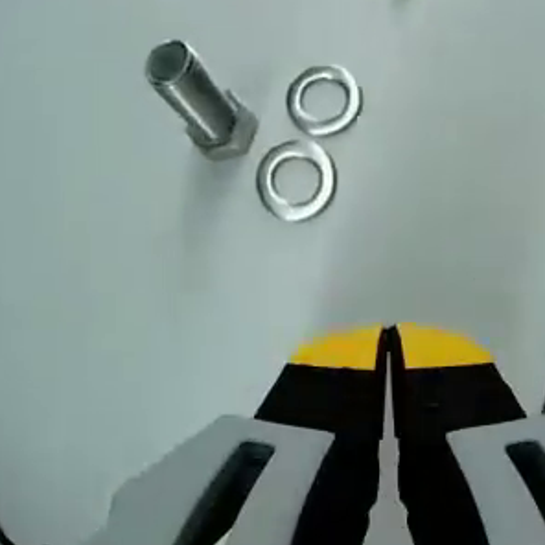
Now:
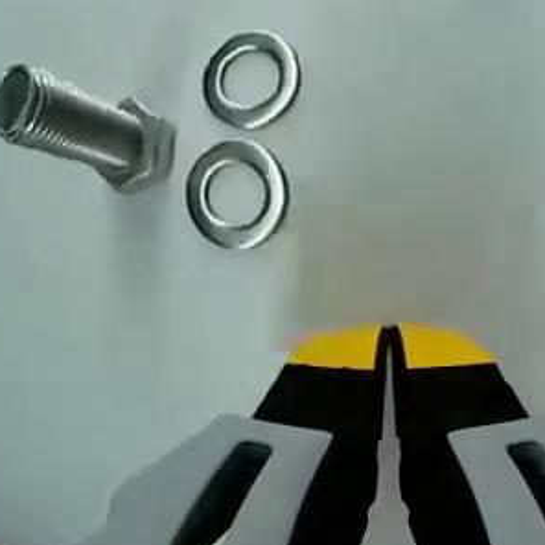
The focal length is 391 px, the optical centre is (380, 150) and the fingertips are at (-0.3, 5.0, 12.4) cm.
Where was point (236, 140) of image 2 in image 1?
[303, 141]
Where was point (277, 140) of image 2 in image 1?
[335, 149]
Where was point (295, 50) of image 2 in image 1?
[360, 87]
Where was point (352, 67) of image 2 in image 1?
[400, 109]
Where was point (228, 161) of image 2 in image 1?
[294, 155]
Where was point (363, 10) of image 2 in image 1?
[416, 69]
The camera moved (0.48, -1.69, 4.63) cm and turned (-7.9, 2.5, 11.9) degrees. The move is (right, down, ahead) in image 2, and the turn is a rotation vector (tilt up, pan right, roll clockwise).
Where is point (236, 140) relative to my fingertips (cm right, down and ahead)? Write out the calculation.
Same point in image 1: (303, 141)
Lens distortion: too large to triangulate
Estimated depth ~ 13.0 cm
Right of the camera ~ -5.0 cm
Down from the camera ~ -0.3 cm
From the fingertips = (right, down, depth) - fingertips = (-5.0, -0.3, 13.0) - (-0.3, 5.0, 12.4) = (-4.7, -5.3, 0.6) cm
Would the fingertips close on that exact spot? no
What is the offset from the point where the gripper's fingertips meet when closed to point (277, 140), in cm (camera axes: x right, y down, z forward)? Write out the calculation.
Same point in image 1: (335, 149)
Lens distortion: too large to triangulate
Estimated depth ~ 13.2 cm
Right of the camera = (x - centre x) * depth / focal length = (277 - 380) * 13.2 / 391 = -3.5 cm
Down from the camera = (y - centre y) * depth / focal length = (140 - 150) * 13.2 / 391 = -0.3 cm
From the fingertips = (right, down, depth) - fingertips = (-3.5, -0.3, 13.2) - (-0.3, 5.0, 12.4) = (-3.2, -5.3, 0.8) cm
Would the fingertips close on that exact spot? no
